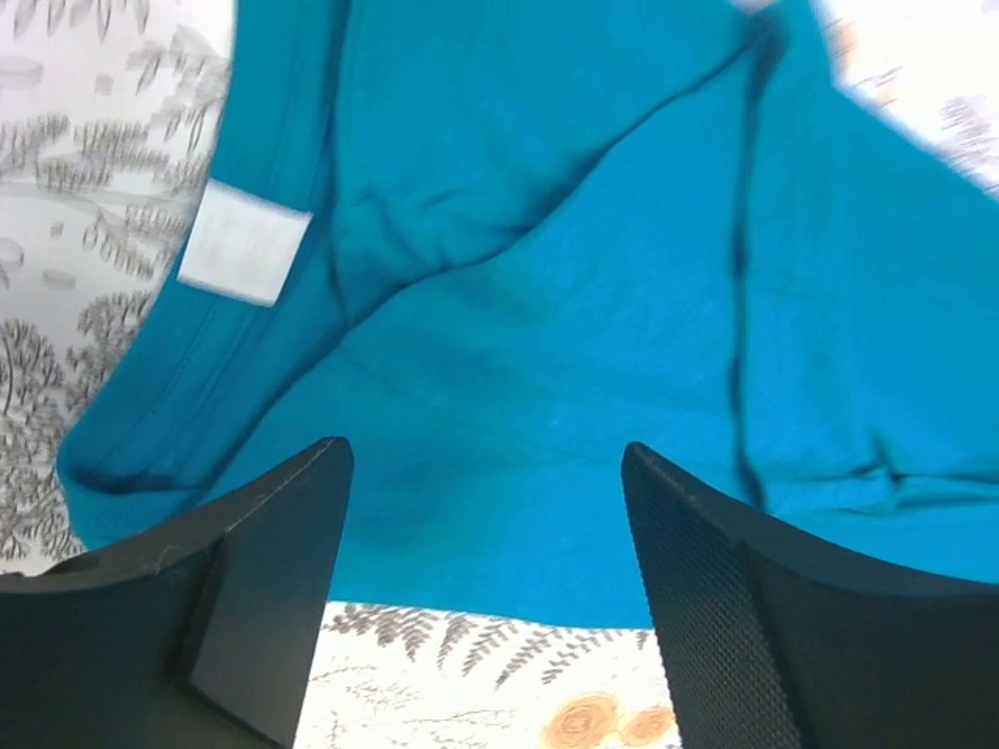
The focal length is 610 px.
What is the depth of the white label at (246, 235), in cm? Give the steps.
Real size ≈ 2.6 cm
Edge pixels: (226, 294), (260, 198)
Size in pixels = √((260 − 226)² + (294 − 198)²) = 102 px
Distance = focal length × real size ÷ size in pixels = 610 × 2.6 ÷ 102 = 15.5 cm
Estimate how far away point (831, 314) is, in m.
0.207
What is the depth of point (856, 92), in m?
0.191
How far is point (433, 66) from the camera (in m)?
0.147
